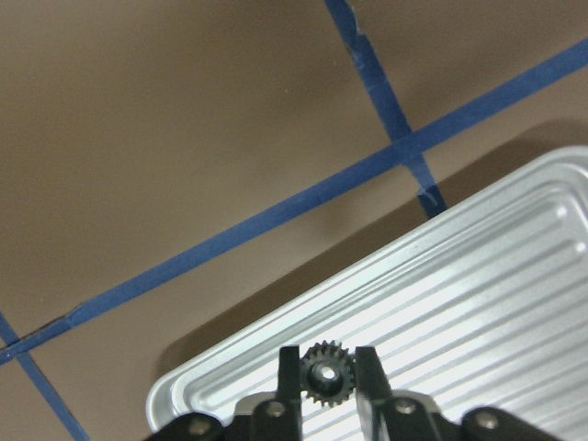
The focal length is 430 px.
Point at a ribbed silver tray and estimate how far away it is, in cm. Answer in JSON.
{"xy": [470, 307], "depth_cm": 20.6}
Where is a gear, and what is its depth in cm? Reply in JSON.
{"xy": [327, 381], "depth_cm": 15.9}
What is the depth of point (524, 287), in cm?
20.1
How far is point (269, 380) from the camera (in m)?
0.229
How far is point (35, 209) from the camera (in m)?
0.224
